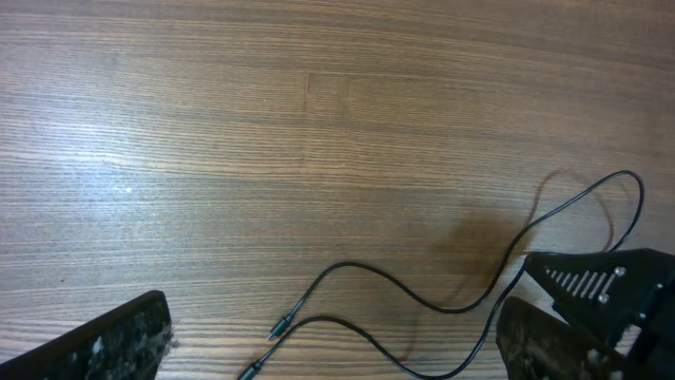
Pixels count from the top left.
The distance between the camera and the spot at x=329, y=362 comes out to 0.295m.
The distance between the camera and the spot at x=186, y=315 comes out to 0.281m.
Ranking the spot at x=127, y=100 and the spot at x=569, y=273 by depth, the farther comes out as the spot at x=127, y=100.
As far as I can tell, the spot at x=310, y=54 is 0.318m from the camera.
